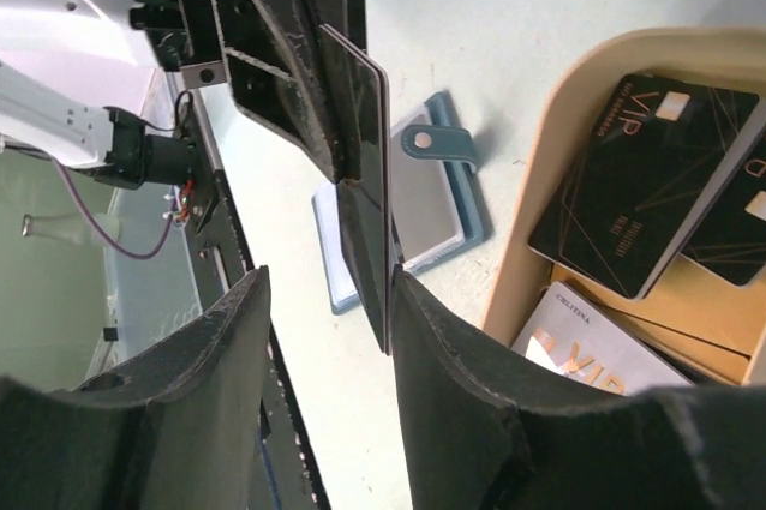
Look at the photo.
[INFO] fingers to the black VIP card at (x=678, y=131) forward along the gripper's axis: 7.0 centimeters
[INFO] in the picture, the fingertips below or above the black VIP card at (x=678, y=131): below
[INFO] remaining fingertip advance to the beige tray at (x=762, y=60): 6.8 centimeters
